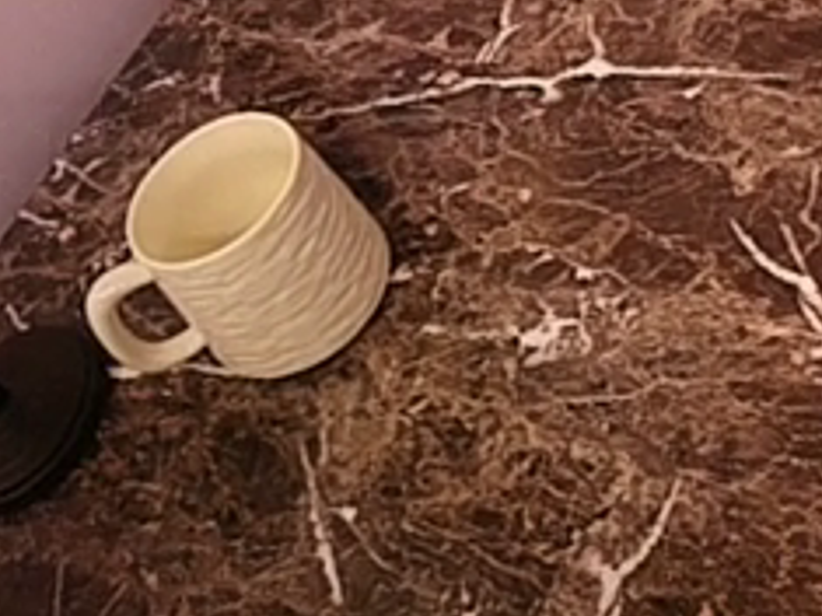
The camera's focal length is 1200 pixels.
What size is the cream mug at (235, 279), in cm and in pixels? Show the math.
Real size ≈ 11.7 cm
Opposite edges: (145, 180), (313, 363)
Apparent size = sqrt((313 - 145)^2 + (363 - 180)^2) = 248 px
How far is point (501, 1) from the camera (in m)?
0.635
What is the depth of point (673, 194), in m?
0.507
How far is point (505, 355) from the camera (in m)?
0.507
